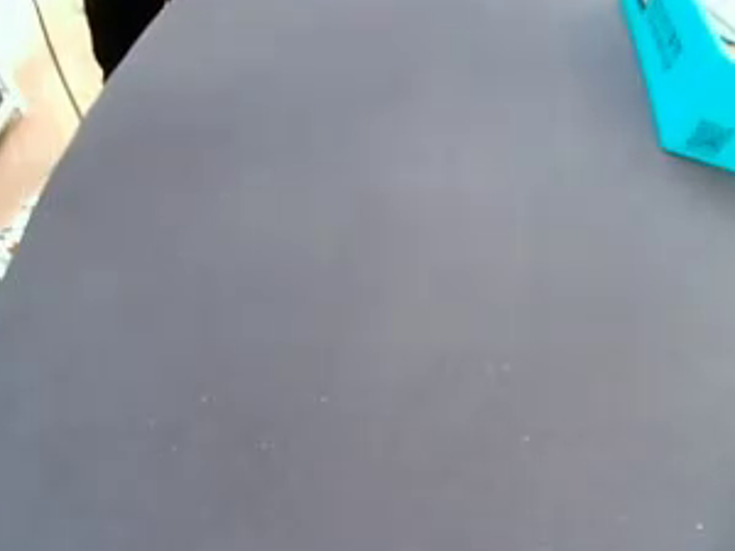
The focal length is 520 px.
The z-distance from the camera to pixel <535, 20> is 23.3 in.
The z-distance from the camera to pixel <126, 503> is 12.6 in.
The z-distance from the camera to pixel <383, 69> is 21.0 in.
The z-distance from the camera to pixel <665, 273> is 15.6 in.
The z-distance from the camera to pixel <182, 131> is 19.7 in.
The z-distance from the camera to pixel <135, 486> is 12.9 in.
